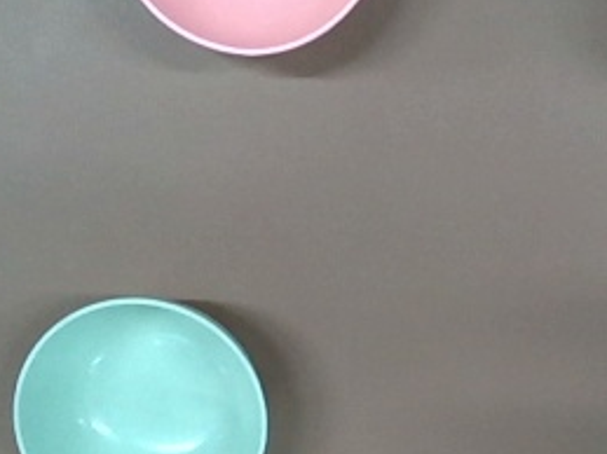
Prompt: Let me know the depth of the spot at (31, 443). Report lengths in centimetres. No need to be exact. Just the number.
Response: 50

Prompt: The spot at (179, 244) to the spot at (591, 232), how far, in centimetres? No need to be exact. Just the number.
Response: 23

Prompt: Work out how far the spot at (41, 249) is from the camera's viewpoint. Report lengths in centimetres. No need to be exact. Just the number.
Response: 53

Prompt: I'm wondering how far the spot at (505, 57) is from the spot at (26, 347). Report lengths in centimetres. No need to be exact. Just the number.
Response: 32

